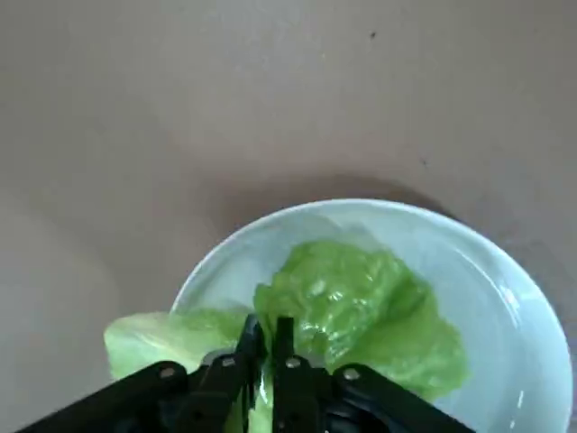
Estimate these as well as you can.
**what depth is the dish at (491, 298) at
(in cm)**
15.3 centimeters

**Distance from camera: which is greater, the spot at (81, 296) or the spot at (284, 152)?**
the spot at (81, 296)

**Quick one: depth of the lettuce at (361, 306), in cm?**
15.2 centimeters

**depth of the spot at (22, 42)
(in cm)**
16.5 centimeters

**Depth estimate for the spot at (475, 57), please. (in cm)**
14.2 centimeters

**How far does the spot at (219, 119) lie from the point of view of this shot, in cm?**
16.2 centimeters

